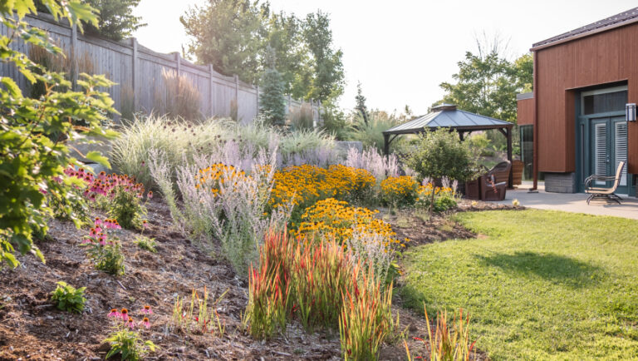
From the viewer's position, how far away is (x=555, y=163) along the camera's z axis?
12.6 meters

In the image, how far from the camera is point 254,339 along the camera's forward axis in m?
2.68

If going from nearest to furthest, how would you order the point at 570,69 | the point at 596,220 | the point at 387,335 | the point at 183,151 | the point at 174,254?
1. the point at 387,335
2. the point at 174,254
3. the point at 183,151
4. the point at 596,220
5. the point at 570,69

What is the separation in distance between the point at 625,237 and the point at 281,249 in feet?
16.9

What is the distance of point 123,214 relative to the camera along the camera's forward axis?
4121 mm

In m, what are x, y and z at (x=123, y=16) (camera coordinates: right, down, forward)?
(-5.57, -4.67, 12.55)

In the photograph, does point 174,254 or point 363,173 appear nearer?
point 174,254

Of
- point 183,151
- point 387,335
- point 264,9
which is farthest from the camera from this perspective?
point 264,9

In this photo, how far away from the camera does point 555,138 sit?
12.6 m

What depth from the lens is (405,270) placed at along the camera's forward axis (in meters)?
4.67

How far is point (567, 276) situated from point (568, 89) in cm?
971

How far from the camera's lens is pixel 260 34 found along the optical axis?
28453 millimetres

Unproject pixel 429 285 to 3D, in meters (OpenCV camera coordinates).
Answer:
(1.06, 1.01, 4.23)

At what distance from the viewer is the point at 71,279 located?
2.70 metres

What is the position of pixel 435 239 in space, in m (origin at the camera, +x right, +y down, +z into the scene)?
(1.60, 0.81, 6.04)

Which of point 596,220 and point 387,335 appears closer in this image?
point 387,335

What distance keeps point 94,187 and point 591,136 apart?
12.8 meters

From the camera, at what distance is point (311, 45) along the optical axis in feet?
108

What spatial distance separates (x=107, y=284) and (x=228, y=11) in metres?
20.2

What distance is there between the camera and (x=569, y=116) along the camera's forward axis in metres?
12.4

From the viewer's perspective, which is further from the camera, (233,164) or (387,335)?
(233,164)

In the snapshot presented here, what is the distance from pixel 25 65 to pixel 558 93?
13743mm

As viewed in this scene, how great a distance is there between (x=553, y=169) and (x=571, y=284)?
957 centimetres
